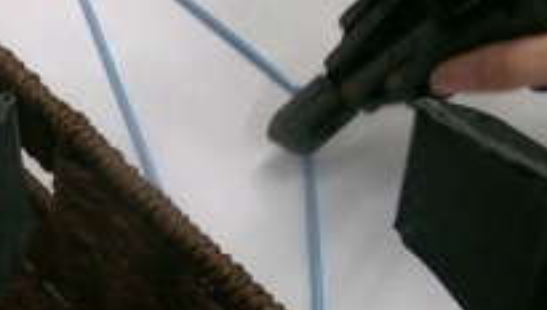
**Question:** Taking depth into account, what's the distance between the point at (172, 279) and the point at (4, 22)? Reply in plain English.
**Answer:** Measured point to point, the point at (172, 279) and the point at (4, 22) are 0.237 m apart.

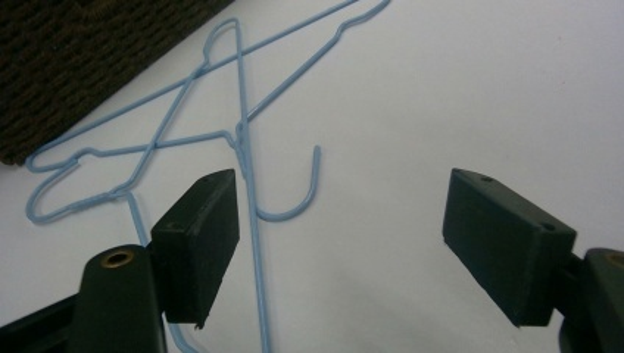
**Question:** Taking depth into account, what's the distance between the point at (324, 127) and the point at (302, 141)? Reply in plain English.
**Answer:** Measured point to point, the point at (324, 127) and the point at (302, 141) are 0.020 m apart.

